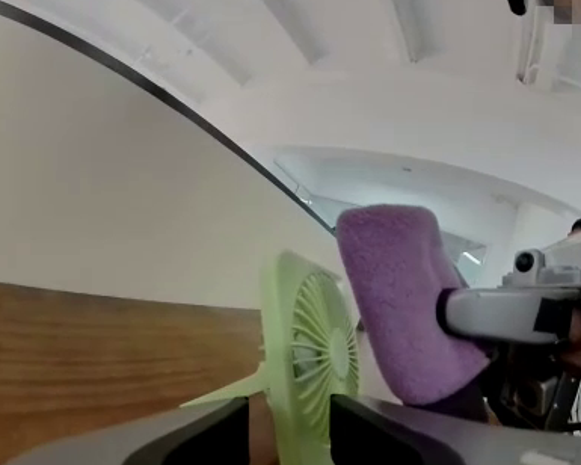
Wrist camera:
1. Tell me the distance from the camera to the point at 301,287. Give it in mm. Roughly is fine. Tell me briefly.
I'd estimate 131 mm.
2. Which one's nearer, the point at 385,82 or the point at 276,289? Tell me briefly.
The point at 276,289 is in front.
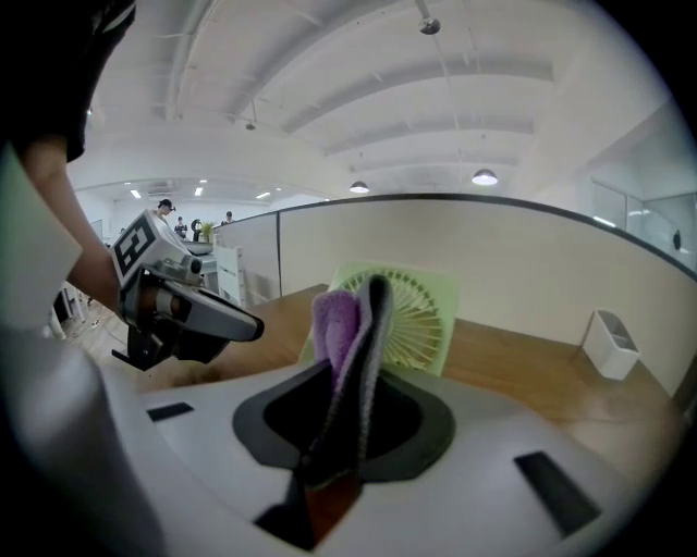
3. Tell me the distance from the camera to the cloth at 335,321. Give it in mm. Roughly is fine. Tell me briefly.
I'd estimate 104 mm.
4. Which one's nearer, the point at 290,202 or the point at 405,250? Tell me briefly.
The point at 405,250 is in front.
